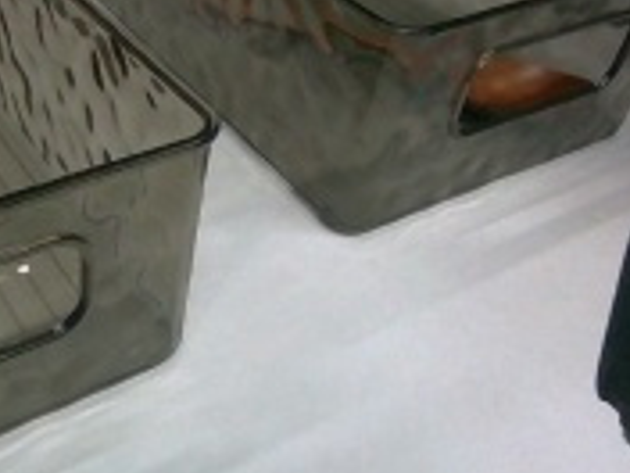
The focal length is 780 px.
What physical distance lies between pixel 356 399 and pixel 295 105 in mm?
99

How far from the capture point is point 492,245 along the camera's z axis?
28.2 centimetres

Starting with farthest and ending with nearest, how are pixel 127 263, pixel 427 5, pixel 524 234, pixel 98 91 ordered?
pixel 427 5, pixel 524 234, pixel 98 91, pixel 127 263

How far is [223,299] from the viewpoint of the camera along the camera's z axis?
9.36 inches

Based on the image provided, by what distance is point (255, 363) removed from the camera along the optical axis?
0.732ft

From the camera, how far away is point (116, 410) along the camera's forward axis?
0.201m

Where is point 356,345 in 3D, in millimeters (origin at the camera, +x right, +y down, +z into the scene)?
(11, 32, 236)

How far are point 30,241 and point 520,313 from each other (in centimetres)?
16.3

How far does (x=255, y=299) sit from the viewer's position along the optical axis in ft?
0.789

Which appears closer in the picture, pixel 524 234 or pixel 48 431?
pixel 48 431

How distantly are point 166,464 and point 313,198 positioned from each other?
4.43 inches

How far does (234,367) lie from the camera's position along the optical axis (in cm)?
22.0

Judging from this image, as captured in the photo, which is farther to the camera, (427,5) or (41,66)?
(427,5)

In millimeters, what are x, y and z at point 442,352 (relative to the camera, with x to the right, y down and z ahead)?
(35, 34, 241)

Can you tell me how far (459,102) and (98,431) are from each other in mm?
148

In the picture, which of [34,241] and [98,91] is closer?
[34,241]

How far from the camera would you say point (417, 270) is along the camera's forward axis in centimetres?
26.5

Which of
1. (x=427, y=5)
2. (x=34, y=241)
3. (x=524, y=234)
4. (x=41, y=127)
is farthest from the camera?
(x=427, y=5)

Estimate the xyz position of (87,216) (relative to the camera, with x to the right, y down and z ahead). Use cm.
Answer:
(-4.7, -0.4, 15.7)

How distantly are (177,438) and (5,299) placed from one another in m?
0.066

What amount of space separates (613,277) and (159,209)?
0.565 ft

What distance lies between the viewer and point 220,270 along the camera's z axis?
0.247m

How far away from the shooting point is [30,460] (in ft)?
0.605
